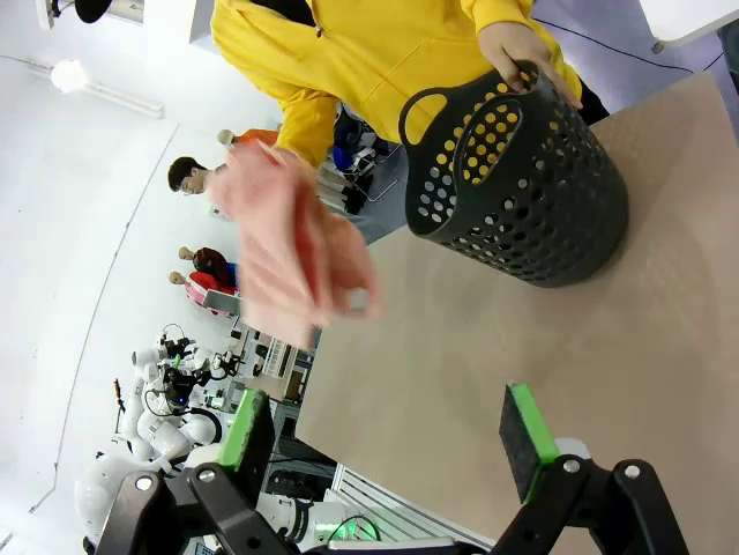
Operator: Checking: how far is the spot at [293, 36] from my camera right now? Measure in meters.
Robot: 0.637m
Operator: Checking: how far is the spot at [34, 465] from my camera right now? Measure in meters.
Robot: 2.952m
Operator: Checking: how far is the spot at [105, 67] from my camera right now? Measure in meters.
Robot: 3.311m
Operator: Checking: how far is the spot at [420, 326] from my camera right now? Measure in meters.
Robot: 0.803m
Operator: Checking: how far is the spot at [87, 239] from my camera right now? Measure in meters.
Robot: 3.524m
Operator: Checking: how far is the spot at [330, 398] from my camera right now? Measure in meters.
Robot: 1.074m
